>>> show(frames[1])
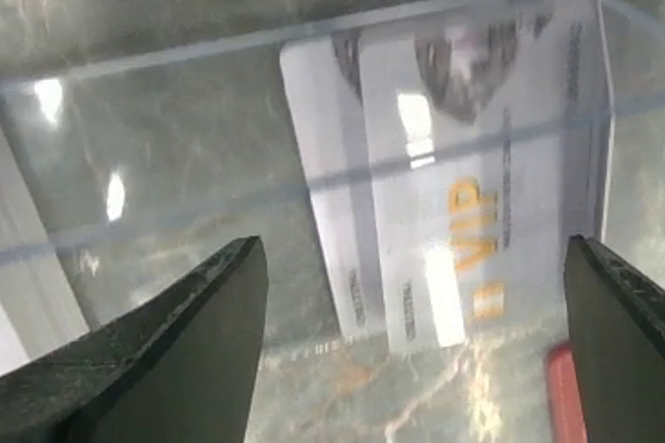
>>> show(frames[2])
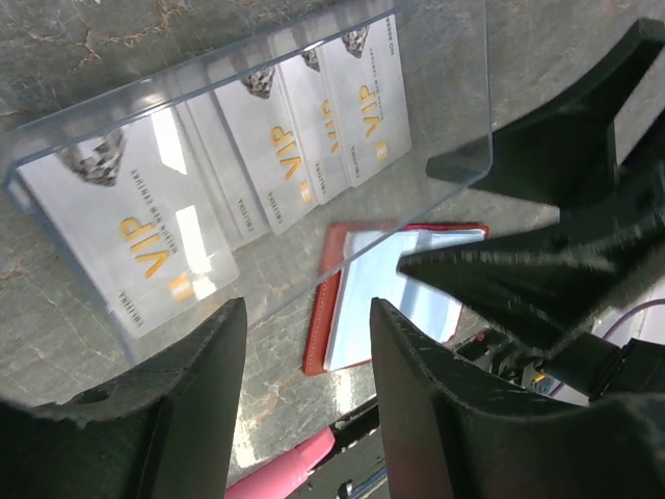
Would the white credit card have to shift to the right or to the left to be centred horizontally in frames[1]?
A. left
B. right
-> A. left
